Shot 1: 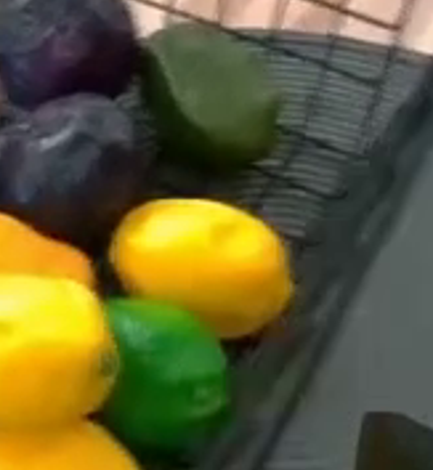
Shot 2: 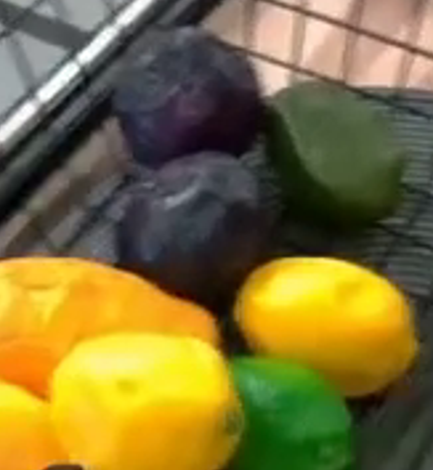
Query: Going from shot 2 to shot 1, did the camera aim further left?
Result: no
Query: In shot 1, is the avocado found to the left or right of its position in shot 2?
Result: left
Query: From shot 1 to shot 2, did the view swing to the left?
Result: yes
